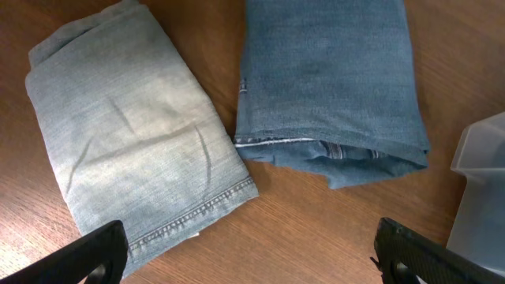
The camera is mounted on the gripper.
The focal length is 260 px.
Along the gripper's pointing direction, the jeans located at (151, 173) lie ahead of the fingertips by 13.6 centimeters.
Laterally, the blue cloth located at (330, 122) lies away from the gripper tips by 7.2 centimeters right.
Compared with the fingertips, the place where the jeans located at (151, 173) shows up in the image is higher.
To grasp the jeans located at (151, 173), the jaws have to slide left.
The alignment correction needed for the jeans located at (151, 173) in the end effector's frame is 9.7 centimeters left and 6.1 centimeters down.
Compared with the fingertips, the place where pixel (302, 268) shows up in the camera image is lower.
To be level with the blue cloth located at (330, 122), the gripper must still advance 15.4 centimeters.
